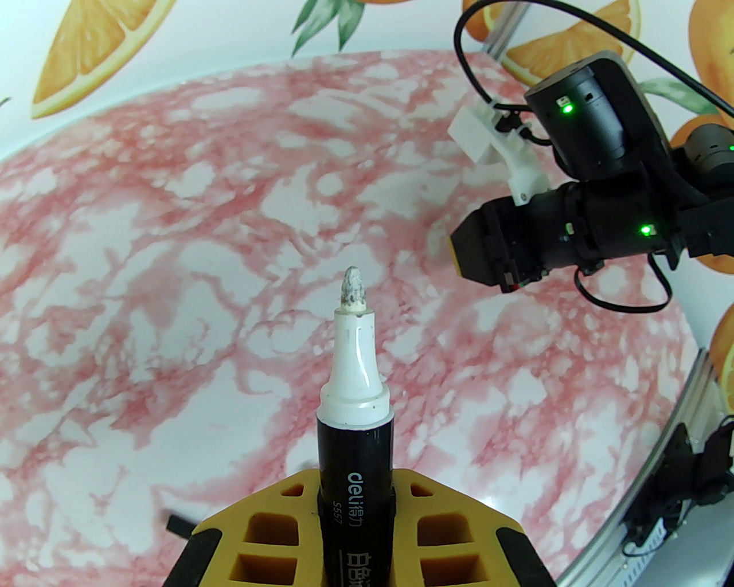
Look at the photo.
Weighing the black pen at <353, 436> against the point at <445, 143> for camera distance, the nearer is the black pen at <353, 436>.
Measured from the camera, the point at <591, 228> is 0.204m away.
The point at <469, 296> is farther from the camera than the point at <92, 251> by 0.079m.
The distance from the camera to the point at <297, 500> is 0.074m.
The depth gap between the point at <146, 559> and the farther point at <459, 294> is 0.160m.
